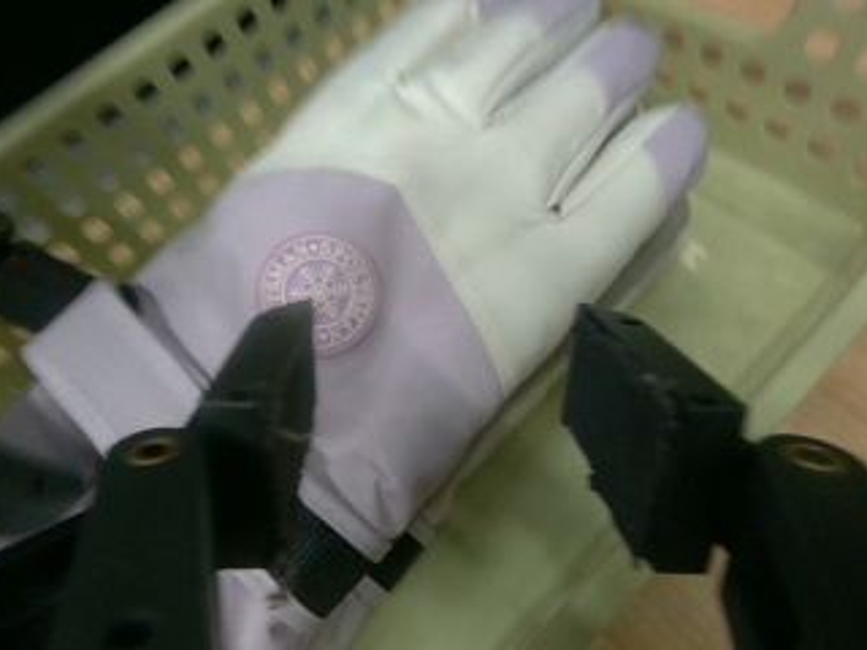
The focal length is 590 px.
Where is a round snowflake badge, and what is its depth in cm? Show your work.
Pixel: (318, 269)
Endpoints: (274, 249), (367, 324)
Size in pixels = sqrt((367 - 274)^2 + (324 - 249)^2) = 119 px
True size ≈ 2.9 cm
Depth = focal length * true size / size in pixels = 590 * 2.9 / 119 = 14.4 cm
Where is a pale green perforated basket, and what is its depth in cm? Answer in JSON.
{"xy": [816, 77], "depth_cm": 18.2}
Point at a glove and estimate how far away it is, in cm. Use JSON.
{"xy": [461, 188], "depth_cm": 14.9}
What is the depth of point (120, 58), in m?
0.193
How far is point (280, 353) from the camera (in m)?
0.084
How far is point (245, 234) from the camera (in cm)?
14.9
